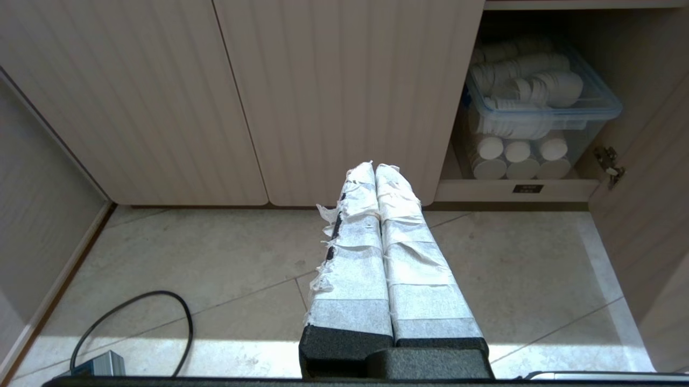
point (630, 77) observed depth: 76.8 cm
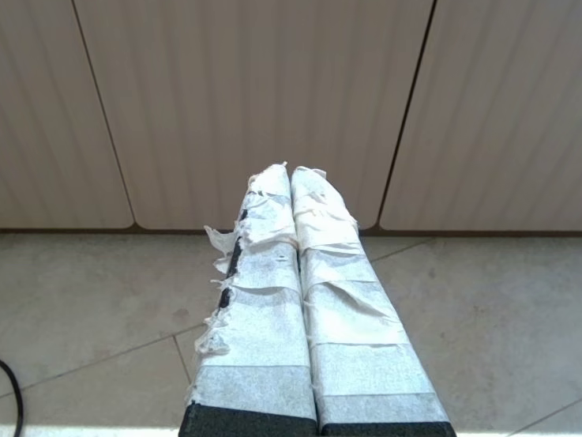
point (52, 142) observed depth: 75.0 cm
